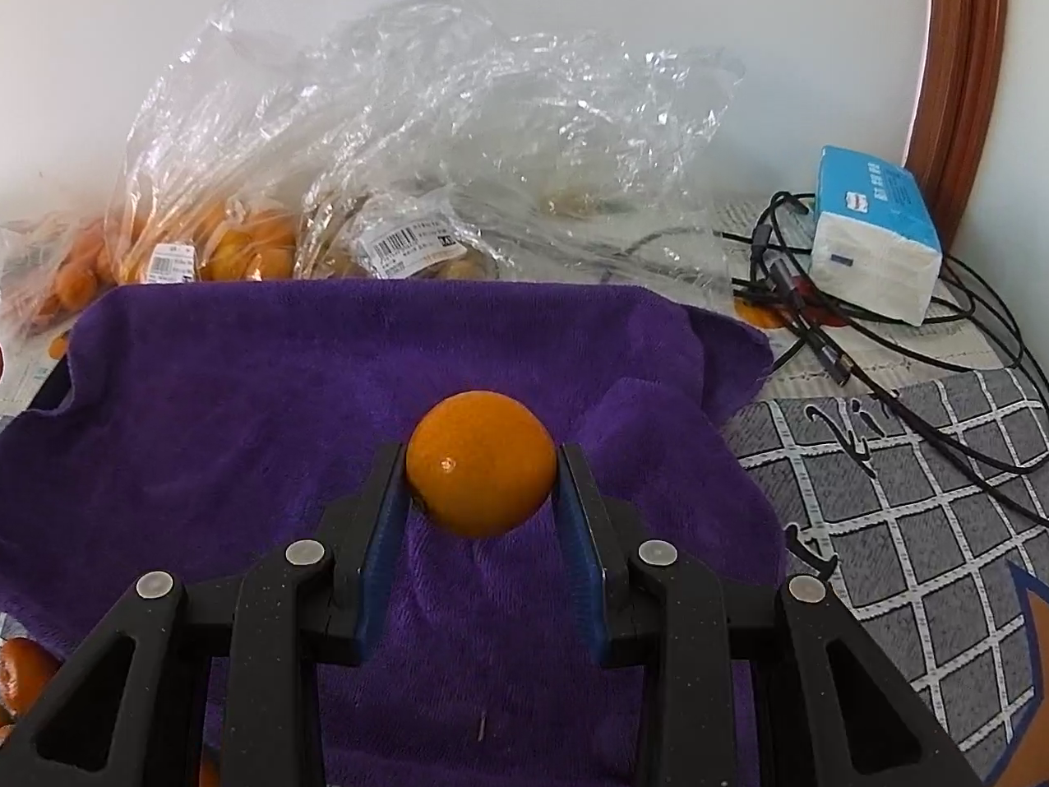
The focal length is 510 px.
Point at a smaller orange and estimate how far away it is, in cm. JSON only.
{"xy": [482, 460], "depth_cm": 9.9}
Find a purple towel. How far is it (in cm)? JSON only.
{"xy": [222, 412], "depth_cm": 22.9}
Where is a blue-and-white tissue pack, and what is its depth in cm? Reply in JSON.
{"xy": [875, 233], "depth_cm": 22.4}
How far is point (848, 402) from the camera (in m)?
0.202
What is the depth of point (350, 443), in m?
0.212
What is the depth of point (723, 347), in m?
0.215
